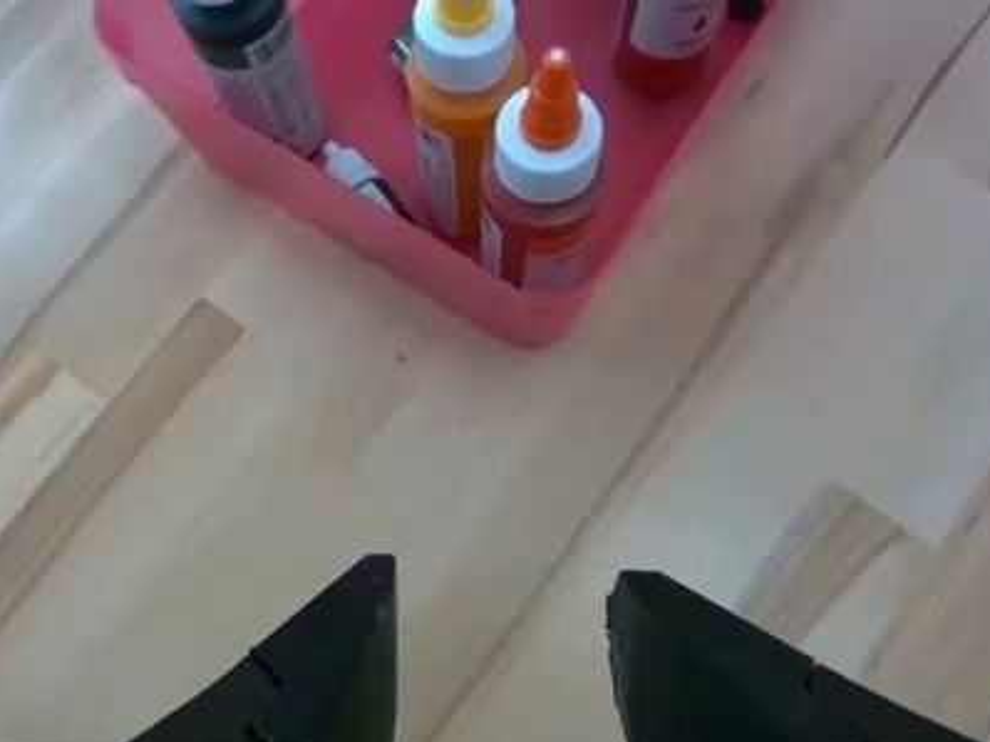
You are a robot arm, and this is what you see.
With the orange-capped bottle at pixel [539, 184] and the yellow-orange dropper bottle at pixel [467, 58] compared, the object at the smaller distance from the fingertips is the orange-capped bottle.
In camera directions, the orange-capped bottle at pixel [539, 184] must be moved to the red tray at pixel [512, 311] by 0.1 in to the left, 0.9 in down and 1.8 in forward.
